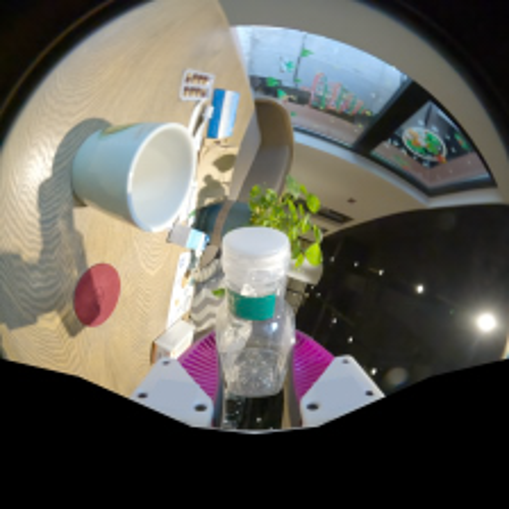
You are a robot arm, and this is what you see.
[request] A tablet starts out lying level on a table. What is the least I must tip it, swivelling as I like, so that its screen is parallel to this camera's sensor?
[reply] about 85°
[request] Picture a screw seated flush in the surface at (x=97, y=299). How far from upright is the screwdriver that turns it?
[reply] about 7°
